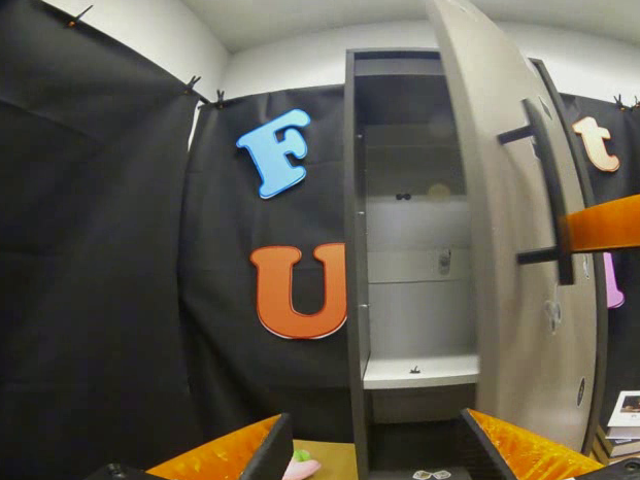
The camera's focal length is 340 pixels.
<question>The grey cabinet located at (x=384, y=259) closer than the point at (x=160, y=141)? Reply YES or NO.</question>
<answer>YES.</answer>
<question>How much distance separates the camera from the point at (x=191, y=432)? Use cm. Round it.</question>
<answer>About 80 cm.</answer>
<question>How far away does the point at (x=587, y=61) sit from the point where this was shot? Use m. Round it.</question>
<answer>About 0.99 m.</answer>
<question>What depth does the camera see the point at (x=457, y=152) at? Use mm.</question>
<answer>About 698 mm.</answer>
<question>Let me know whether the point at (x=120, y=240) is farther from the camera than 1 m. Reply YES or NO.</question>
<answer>NO.</answer>
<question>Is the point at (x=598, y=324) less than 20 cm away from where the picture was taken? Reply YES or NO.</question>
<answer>NO.</answer>
